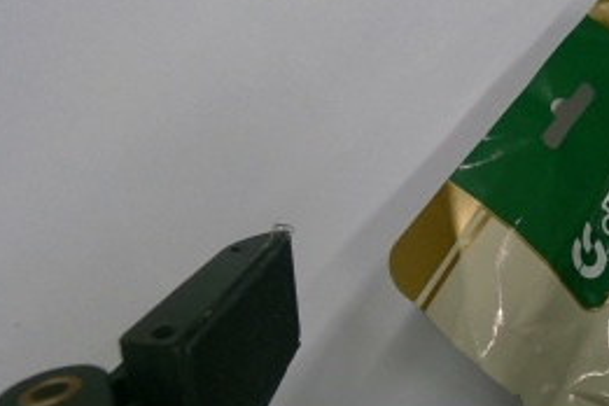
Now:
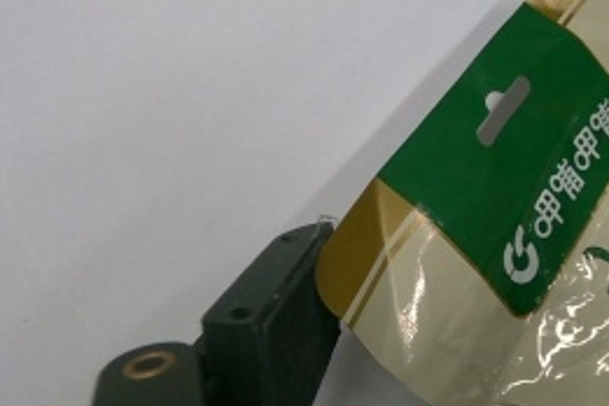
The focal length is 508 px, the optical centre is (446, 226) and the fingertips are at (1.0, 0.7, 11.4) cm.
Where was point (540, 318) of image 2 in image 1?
out of view
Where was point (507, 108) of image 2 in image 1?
[572, 113]
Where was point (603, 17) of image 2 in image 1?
out of view
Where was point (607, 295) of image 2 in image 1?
out of view
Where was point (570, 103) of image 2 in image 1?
out of view
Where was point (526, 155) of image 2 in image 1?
[591, 157]
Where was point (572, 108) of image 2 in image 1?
out of view
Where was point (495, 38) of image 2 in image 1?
[559, 49]
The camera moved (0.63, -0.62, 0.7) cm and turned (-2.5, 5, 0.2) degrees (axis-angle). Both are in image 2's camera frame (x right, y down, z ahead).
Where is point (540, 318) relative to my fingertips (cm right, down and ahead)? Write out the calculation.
Match in image 1: out of view, so can't triangulate
Estimated depth ≈ 11.8 cm
Right of the camera = (x − centre x) × depth / focal length = (540 − 446) × 11.8 / 508 = 2.2 cm
Down from the camera = (y − centre y) × depth / focal length = (318 − 226) × 11.8 / 508 = 2.1 cm
Offset = (right, down, depth) − fingertips = (2.2, 2.1, 11.8) − (1.0, 0.7, 11.4) = (1.2, 1.4, 0.4) cm
Would closing now pinch that exact spot? maybe
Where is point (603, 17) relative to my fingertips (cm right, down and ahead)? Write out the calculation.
Match in image 1: out of view, so can't triangulate
Estimated depth ≈ 14.4 cm
Right of the camera = (x − centre x) × depth / focal length = (603 − 446) × 14.4 / 508 = 4.5 cm
Down from the camera = (y − centre y) × depth / focal length = (17 − 226) × 14.4 / 508 = -5.9 cm
Offset = (right, down, depth) − fingertips = (4.5, -5.9, 14.4) − (1.0, 0.7, 11.4) = (3.5, -6.6, 3.0) cm
Would closing now pinch that exact spot? no
